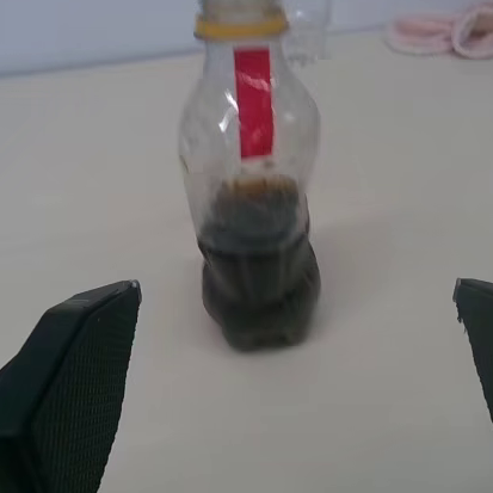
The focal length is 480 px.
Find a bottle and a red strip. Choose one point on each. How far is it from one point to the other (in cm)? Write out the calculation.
Bottle: at (248, 146), depth: about 19.1 cm
Red strip: at (251, 62), depth: about 17.7 cm
Gap across the image: about 2.8 cm
Depth gap = 19.1 - 17.7 = 1.4 cm
Distance = sqrt(gap across the image^2 + depth gap^2) = sqrt(2.8^2 + 1.4^2) = 3.1 cm
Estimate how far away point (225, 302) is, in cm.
21.8
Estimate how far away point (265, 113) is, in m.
0.188
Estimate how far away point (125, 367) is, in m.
0.092
